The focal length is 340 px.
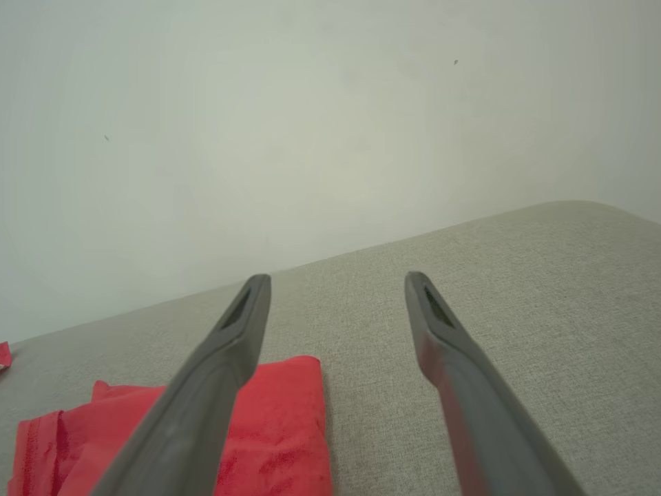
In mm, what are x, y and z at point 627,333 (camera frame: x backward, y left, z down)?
(-221, -209, 60)

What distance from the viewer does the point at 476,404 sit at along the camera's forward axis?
0.220 ft

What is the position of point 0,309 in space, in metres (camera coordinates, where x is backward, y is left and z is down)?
(-0.699, 0.681, 0.127)

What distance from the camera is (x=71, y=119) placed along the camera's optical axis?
0.555m

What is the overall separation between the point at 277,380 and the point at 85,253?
600mm

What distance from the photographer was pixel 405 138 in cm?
55.1

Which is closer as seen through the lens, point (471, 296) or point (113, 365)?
point (471, 296)

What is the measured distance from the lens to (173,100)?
0.541 meters

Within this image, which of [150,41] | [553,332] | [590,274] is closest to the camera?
[553,332]

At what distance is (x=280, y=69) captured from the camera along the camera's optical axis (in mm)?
520

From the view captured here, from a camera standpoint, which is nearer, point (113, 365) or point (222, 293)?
point (113, 365)

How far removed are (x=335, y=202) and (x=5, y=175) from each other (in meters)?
0.579

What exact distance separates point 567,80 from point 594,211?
246 millimetres

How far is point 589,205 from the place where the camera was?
16.72 inches

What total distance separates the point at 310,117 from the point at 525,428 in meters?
0.546

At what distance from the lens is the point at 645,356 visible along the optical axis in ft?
0.663

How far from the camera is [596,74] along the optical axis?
499 millimetres

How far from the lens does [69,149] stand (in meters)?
0.573

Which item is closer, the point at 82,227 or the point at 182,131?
the point at 182,131

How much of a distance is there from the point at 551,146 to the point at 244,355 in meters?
0.640

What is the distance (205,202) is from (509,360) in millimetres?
533

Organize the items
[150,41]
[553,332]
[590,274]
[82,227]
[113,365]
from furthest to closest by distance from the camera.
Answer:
[82,227] → [150,41] → [113,365] → [590,274] → [553,332]

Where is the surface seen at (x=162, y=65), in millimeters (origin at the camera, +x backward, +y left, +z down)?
(-524, 260, -281)
